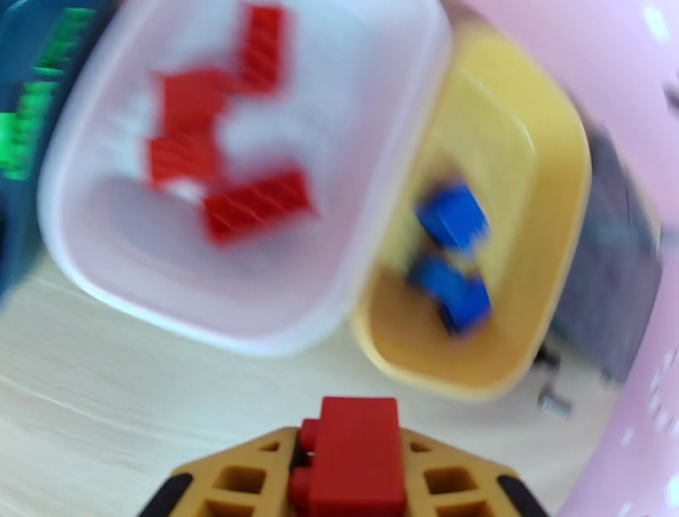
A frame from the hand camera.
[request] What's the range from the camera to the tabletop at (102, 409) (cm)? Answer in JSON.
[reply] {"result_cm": 19.3}
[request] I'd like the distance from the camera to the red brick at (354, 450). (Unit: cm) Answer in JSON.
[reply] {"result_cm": 7.0}
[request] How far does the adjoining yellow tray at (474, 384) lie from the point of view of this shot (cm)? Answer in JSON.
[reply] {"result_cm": 22.5}
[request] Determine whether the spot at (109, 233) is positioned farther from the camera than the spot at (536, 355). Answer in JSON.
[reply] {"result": false}
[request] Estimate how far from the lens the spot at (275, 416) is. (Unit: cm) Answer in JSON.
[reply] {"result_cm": 23.9}
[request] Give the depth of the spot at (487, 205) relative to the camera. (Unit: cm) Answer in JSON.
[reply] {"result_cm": 27.7}
